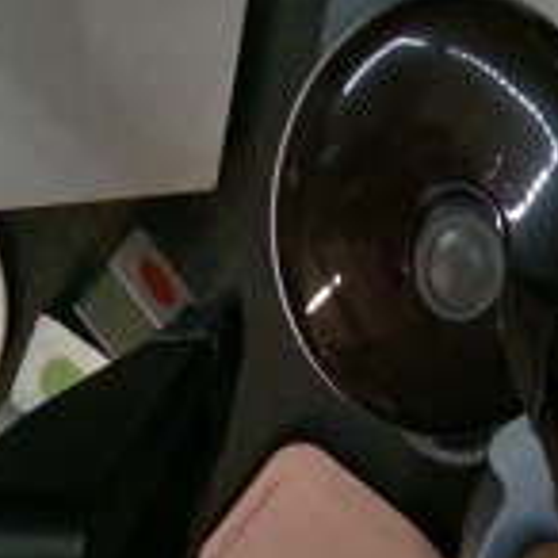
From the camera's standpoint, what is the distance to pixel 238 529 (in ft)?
1.13

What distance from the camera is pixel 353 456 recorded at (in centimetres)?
32.5

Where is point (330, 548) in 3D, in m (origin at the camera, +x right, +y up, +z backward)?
(0.030, -0.113, -0.342)

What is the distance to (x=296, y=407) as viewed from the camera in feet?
1.05

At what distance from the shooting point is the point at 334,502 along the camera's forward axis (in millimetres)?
330

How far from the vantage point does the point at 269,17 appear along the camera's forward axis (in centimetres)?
27.6

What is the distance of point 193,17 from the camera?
0.23 meters

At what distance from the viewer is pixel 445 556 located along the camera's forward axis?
1.083 ft

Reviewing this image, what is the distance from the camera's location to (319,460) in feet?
1.04

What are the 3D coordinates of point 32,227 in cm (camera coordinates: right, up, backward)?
(-12.2, 2.0, -31.3)

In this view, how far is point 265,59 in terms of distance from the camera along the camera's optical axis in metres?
0.28
